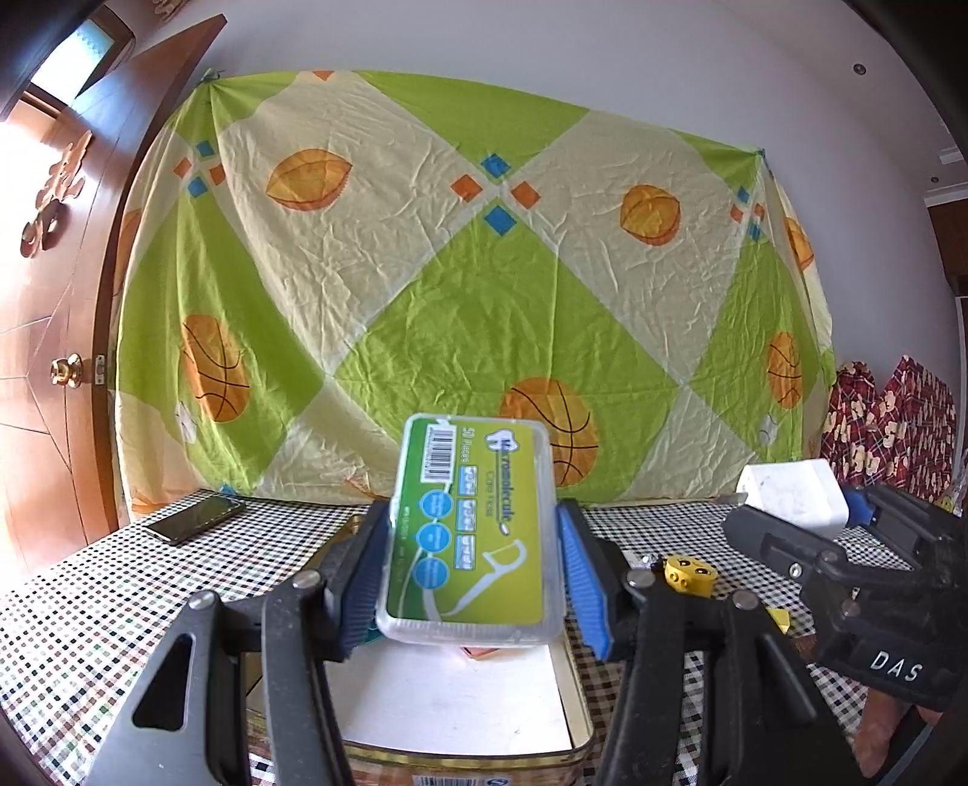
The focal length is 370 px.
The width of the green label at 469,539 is 4.1 cm.
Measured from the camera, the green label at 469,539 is 10.1 cm away.
